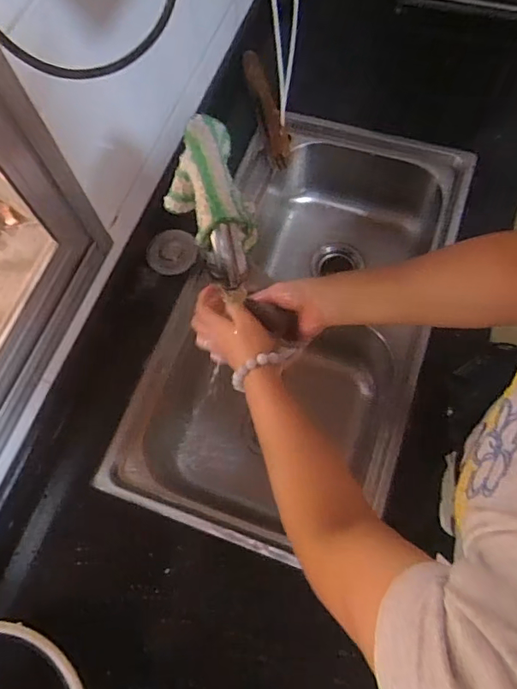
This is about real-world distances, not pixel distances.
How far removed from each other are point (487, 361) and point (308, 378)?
34.5 cm

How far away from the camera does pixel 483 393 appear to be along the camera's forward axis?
63.1 centimetres

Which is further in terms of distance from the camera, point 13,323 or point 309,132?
point 309,132

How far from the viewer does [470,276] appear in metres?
0.51

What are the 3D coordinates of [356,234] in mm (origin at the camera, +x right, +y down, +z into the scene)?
(203, -228, 1036)

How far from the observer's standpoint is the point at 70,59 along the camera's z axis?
0.62 metres

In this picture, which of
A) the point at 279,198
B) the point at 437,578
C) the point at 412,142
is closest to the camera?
the point at 437,578

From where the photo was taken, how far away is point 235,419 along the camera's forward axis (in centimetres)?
91.1

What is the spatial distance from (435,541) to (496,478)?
1.254 ft

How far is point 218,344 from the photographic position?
0.62m

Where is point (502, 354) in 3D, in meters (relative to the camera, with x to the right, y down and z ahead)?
(0.303, 0.012, 0.619)

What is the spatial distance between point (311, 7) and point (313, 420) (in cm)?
90.6

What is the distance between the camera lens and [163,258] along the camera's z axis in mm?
819

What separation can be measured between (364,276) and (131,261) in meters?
0.39

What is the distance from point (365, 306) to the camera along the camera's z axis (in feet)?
1.82

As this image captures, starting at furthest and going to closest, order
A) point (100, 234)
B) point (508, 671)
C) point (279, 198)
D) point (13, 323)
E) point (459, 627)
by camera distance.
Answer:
point (279, 198) → point (100, 234) → point (13, 323) → point (459, 627) → point (508, 671)

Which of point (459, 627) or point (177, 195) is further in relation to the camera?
point (177, 195)

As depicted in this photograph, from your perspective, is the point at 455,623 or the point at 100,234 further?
the point at 100,234

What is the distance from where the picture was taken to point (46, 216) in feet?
2.02

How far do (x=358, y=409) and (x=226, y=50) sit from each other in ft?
2.29

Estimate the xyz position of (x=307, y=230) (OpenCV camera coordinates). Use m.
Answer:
(0.104, -0.242, 1.058)

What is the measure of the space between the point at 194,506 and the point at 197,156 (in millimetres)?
471

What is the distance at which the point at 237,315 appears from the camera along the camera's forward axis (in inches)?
23.27
